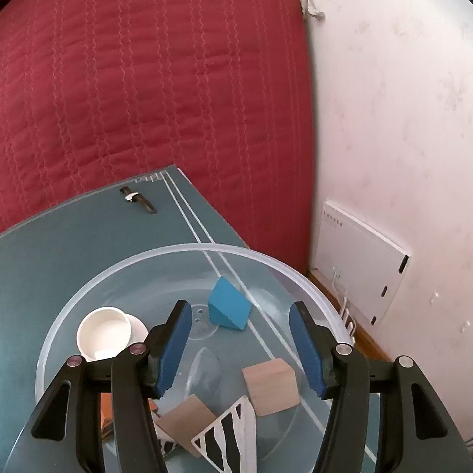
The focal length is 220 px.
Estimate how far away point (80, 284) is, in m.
0.22
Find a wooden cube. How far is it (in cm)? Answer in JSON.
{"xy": [271, 386], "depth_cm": 11.5}
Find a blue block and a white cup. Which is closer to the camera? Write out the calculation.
Blue block: at (229, 306), depth ≈ 16.8 cm
White cup: at (104, 331), depth ≈ 14.3 cm
Comparison: 14.3 < 16.8
Closer: white cup
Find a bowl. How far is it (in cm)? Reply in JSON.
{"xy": [173, 251], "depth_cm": 20.1}
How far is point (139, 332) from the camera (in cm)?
14.9
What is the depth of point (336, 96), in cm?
56.1
